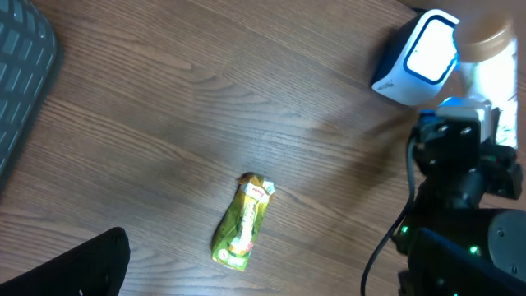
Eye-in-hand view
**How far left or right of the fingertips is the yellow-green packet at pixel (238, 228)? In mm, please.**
Roughly 37 millimeters left for the yellow-green packet at pixel (238, 228).

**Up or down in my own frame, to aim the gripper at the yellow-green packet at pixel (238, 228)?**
In the gripper frame, the vertical direction toward the yellow-green packet at pixel (238, 228) is down.

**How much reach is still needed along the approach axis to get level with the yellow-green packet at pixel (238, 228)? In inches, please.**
Roughly 9 inches ahead of the tips.

